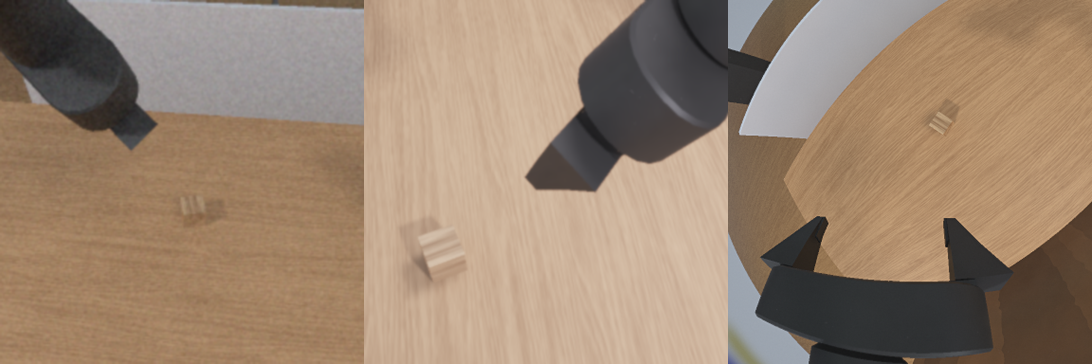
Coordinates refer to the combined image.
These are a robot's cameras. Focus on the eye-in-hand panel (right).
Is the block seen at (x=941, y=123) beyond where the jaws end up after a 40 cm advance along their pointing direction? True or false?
false

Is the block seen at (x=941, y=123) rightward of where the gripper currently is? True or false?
true

